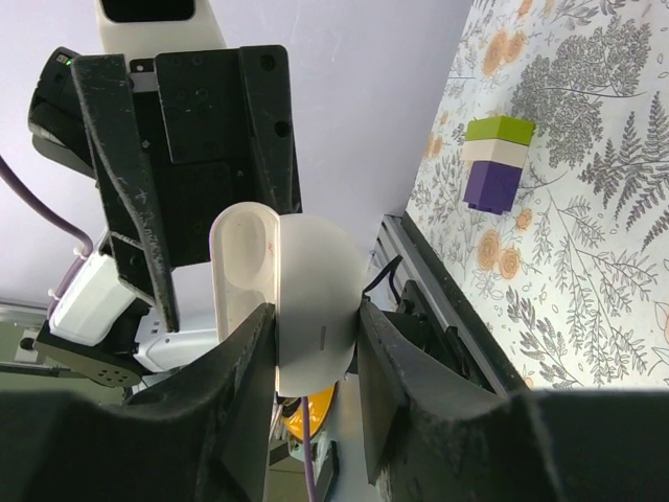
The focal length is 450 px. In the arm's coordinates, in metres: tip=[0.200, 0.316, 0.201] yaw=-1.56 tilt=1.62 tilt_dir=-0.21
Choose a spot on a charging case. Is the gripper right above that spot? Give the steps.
Charging case: pixel (285, 258)
Spot straight below the gripper: (316, 311)
Error right in the picture ≈ 0.027 m (measured in the arm's xy plane; from this camera angle, the point appears left of the landing spot)
Error up in the picture ≈ -0.009 m (measured in the arm's xy plane; from this camera angle, the point appears above the landing spot)
Picture right, in the arm's axes = (cos(yaw), sin(yaw)) = (cos(-1.56), sin(-1.56)) = (0.011, -1.000)
Picture up, in the arm's axes = (-sin(yaw), cos(yaw)) = (1.000, 0.011)
Move = error right * picture right + error up * picture up = 0.027 * (0.011, -1.000) + (-0.009) * (1.000, 0.011) = (-0.009, -0.027) m
Target = tip + move = (0.200, 0.316) + (-0.009, -0.027) = (0.191, 0.289) m
Length of the move = sqrt((-0.009)^2 + (-0.027)^2) = 0.028 m
Lined up (within 0.02 m)? 0.028 >= 0.02, so no
